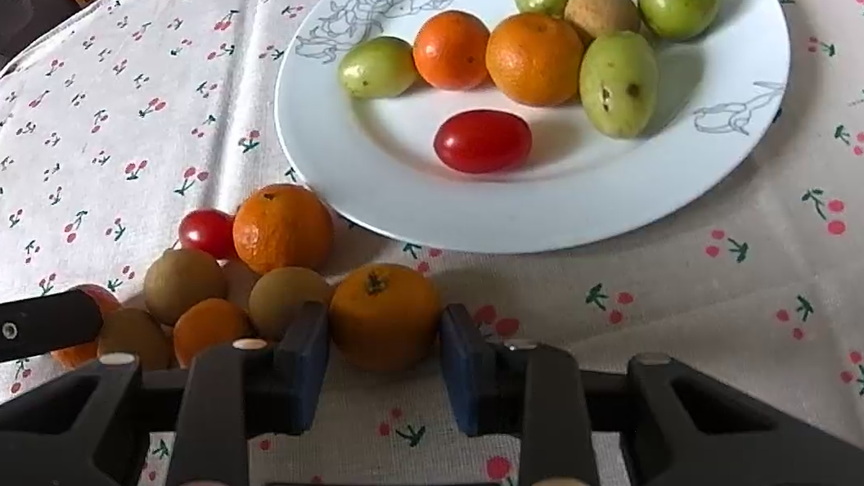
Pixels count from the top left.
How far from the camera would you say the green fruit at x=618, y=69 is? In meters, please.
0.177 m
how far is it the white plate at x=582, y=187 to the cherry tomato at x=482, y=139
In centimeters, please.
3.5 cm
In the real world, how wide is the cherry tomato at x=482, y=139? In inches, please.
0.8 in
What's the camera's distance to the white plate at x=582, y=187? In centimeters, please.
17.9 cm
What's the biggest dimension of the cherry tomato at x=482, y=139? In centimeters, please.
3.2 cm
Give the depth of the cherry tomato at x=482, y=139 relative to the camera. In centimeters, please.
19.1 cm
